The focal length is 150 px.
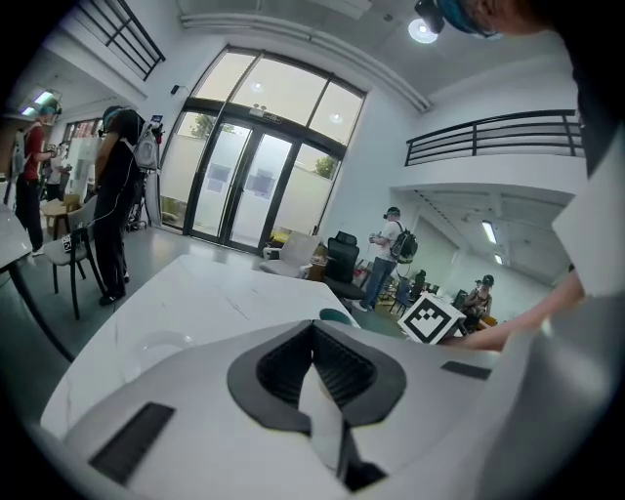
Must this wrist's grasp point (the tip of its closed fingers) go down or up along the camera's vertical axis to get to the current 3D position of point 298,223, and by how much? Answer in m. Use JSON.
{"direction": "up", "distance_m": 0.595}

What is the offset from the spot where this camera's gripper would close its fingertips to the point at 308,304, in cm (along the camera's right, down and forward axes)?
(-1.9, 15.7, 43.2)

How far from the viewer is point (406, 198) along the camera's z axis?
3.119 m

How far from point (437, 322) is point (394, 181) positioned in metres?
3.639

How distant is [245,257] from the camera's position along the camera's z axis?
268.5cm

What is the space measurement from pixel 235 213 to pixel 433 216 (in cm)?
505.4

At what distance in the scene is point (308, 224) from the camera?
10.055 feet

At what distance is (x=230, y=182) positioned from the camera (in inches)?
96.74

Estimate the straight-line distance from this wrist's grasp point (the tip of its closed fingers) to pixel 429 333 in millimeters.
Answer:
169

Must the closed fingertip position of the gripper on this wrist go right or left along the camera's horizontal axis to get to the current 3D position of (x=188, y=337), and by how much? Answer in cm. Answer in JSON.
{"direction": "left", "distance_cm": 26.7}

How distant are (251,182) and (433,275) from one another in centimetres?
604.1

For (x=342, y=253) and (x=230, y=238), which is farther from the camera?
(x=230, y=238)

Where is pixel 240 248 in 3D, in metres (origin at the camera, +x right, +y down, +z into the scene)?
(-1.439, -0.014, 2.844)

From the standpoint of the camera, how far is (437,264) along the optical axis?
162.47 inches

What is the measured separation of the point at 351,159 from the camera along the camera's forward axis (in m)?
2.611

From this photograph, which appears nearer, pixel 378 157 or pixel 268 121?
pixel 268 121

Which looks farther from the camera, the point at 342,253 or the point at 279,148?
the point at 279,148

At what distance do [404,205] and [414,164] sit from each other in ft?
3.229

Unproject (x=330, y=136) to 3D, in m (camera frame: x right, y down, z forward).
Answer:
(0.409, -2.379, 2.635)

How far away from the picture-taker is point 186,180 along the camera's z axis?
220.2cm

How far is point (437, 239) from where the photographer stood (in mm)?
3844

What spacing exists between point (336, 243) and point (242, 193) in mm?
1998

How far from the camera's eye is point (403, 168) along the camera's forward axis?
8.831 feet

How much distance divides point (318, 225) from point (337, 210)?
20.30 inches

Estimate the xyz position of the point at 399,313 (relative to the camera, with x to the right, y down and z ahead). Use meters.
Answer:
(1.917, 1.402, 2.751)
